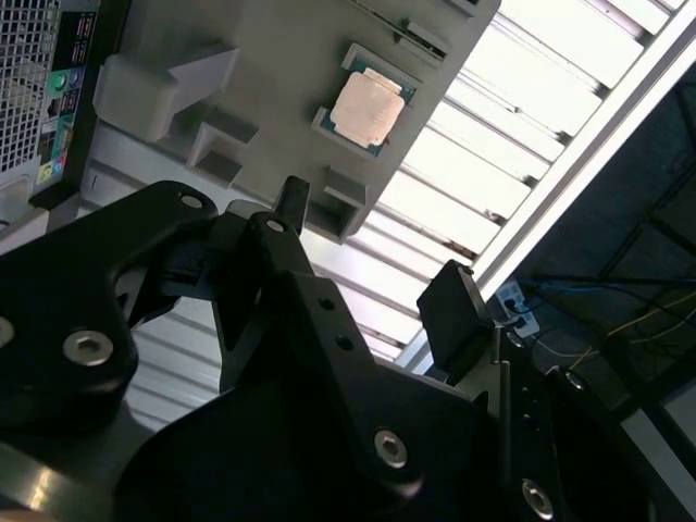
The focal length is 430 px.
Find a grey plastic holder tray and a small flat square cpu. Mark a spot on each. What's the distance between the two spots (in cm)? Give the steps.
Grey plastic holder tray: at (273, 65), depth ≈ 30.2 cm
Small flat square cpu: at (367, 109), depth ≈ 30.2 cm
Offset across the image ≈ 7.3 cm
Depth offset = 30.2 - 30.2 = 0.0 cm
Total distance = √(offset across the image² + depth offset²) = √(7.3² + 0.0²) = 7.3 cm
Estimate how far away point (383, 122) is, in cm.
30.6
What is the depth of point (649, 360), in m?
1.487
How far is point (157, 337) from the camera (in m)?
0.438
